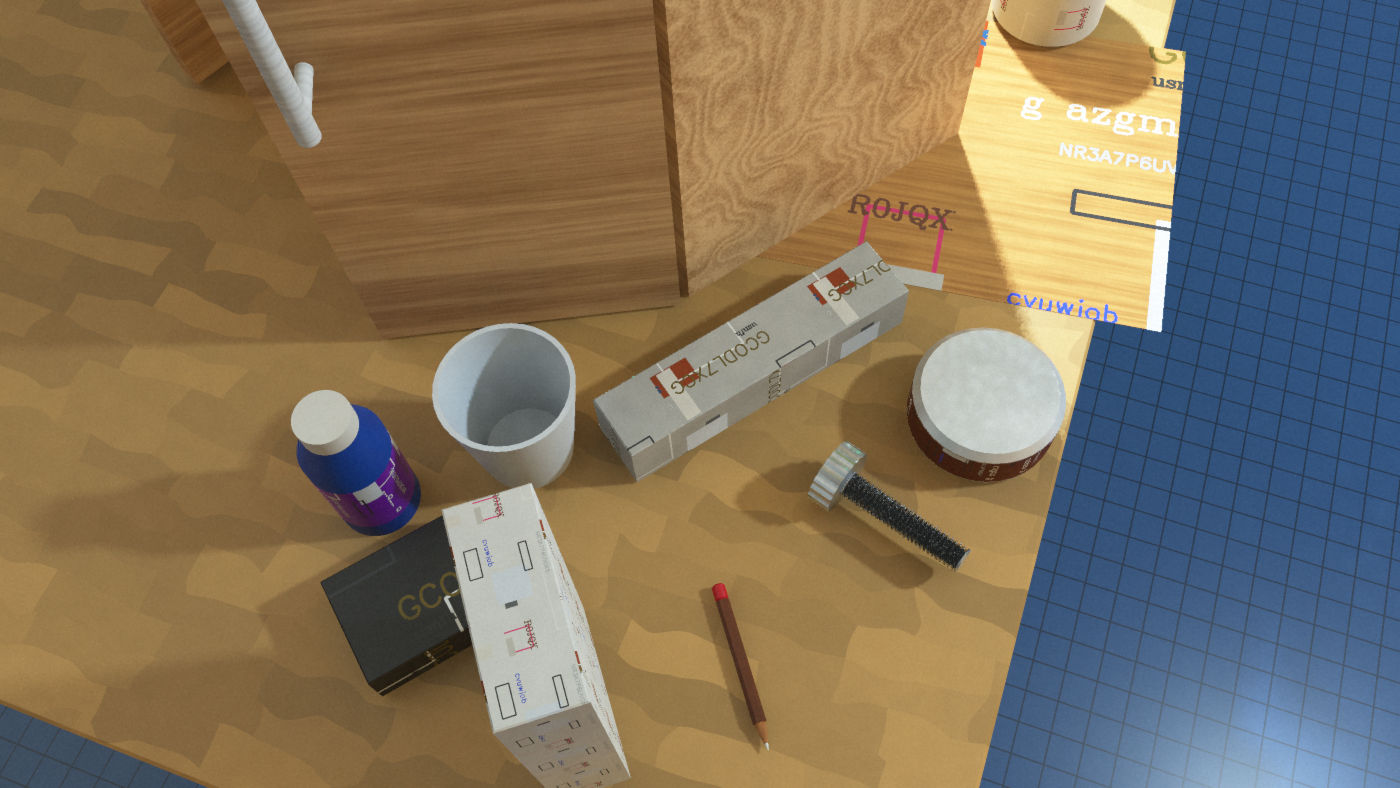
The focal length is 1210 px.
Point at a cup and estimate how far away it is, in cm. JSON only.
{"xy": [510, 402], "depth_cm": 70.2}
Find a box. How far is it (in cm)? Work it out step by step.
Location: (750, 360)
Endpoints: (611, 443), (893, 274)
Apparent size = √((893 - 611)² + (443 - 274)²) = 329 px
Physical size ≈ 19.2 cm
Distance = focal length × physical size / apparent size = 1210 × 19.2 / 329 = 70.6 cm
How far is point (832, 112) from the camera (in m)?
0.68
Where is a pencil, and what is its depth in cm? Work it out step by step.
Location: (741, 661)
Endpoints: (717, 584), (767, 749)
Apparent size = √((767 - 717)² + (749 - 584)²) = 172 px
Physical size ≈ 9.0 cm
Distance = focal length × physical size / apparent size = 1210 × 9.0 / 172 = 63.3 cm
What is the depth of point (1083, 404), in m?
1.56
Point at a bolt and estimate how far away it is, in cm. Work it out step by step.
Location: (879, 504)
Endpoints: (823, 466), (962, 562)
Apparent size = √((962 - 823)² + (562 - 466)²) = 169 px
Physical size ≈ 8.9 cm
Distance = focal length × physical size / apparent size = 1210 × 8.9 / 169 = 63.7 cm
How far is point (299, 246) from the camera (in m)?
0.77
